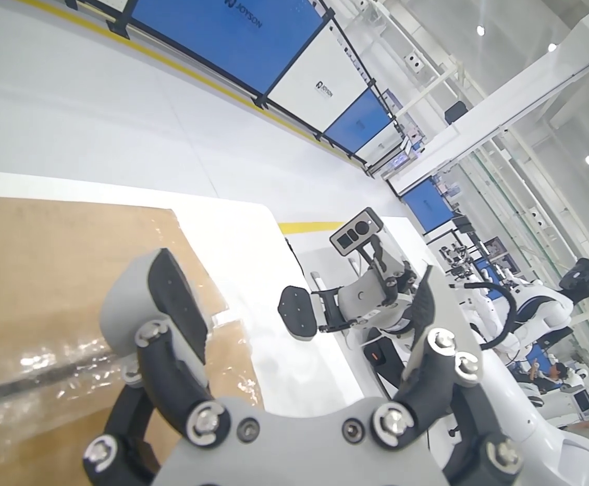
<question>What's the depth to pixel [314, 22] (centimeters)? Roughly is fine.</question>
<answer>I'd say 226 cm.</answer>
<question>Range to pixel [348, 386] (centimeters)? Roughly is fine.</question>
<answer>The depth is 52 cm.</answer>
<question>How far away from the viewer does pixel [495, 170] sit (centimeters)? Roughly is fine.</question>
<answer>It's 540 cm away.</answer>
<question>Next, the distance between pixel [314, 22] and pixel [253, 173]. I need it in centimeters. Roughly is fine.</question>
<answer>Somewhere around 157 cm.</answer>
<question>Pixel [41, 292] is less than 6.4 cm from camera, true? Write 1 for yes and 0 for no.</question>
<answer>0</answer>
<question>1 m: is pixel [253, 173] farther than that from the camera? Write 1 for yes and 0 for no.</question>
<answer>1</answer>
